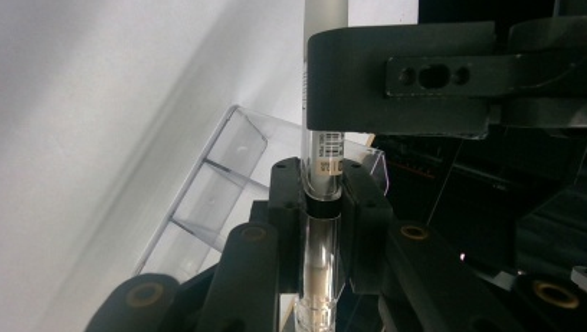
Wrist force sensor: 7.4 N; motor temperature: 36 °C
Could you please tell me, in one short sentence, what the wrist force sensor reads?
The wrist force sensor reads 7.4 N.
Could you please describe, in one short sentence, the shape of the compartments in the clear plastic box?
The compartments look roughly rectangular.
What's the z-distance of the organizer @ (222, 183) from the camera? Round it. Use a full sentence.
The distance between the lens and the organizer @ (222, 183) is 22 cm.
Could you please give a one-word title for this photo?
Grasp
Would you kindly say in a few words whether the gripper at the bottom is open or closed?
Closed around an object
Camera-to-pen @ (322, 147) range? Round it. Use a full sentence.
The distance from the camera to the pen @ (322, 147) comes out to 9 cm.
